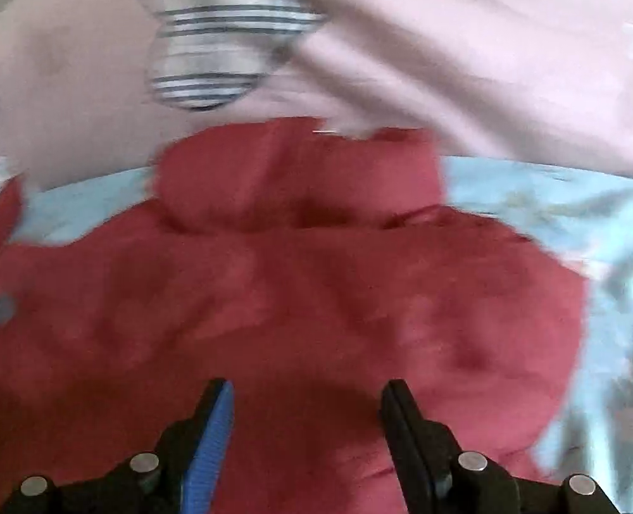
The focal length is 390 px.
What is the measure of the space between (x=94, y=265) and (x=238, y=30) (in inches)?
9.91

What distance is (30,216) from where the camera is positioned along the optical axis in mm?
485

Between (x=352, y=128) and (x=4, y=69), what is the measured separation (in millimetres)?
535

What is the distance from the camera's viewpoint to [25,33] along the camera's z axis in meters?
0.36

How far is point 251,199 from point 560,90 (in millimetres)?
301

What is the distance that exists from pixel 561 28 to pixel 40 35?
60.1cm

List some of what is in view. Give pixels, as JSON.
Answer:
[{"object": "jacket", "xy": [296, 296]}]

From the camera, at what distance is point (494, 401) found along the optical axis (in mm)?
146

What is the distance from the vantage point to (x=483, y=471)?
0.220ft

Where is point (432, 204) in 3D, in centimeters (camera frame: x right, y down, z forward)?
(9.3, -4.3, 30.5)

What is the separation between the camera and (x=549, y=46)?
0.27m

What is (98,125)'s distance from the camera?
1.389ft

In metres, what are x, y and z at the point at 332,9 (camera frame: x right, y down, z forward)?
(0.015, -0.223, 0.299)

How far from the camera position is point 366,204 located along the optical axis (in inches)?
11.67

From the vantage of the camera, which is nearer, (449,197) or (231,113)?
(449,197)

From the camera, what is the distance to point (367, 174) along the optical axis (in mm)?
296

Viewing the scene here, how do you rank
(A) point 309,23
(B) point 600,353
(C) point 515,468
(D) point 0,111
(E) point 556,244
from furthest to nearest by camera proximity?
1. (D) point 0,111
2. (A) point 309,23
3. (E) point 556,244
4. (B) point 600,353
5. (C) point 515,468

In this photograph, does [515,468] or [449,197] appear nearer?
[515,468]
